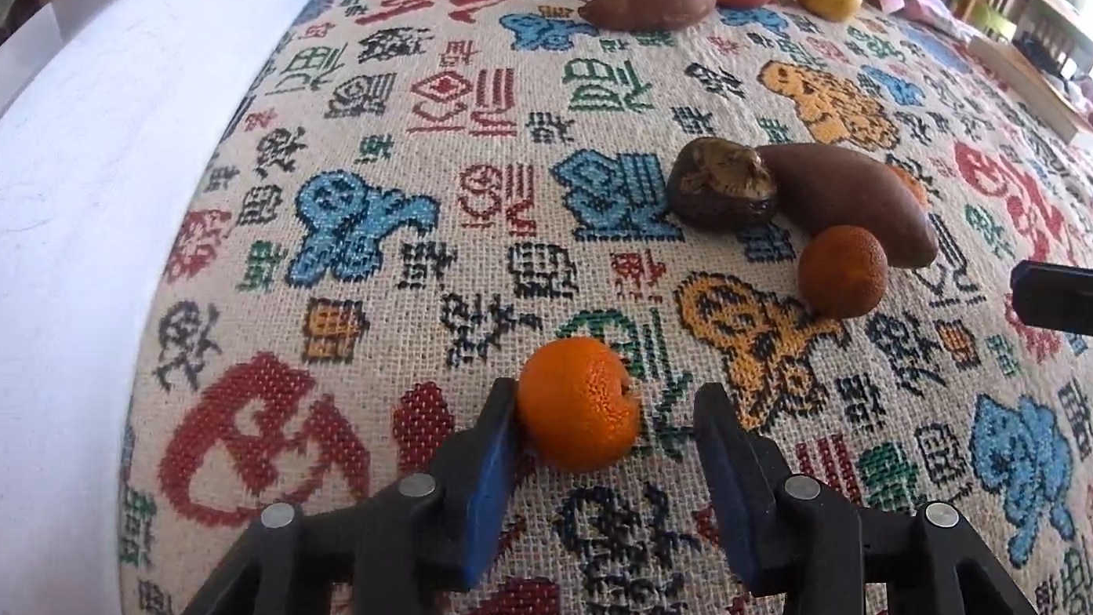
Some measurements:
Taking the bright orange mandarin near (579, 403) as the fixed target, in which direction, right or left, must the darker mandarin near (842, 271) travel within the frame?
Left.
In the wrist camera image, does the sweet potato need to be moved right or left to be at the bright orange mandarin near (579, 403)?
Left.
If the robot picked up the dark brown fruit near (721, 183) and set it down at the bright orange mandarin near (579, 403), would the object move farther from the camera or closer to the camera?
Closer.
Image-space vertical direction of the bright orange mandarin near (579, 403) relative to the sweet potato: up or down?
Down.
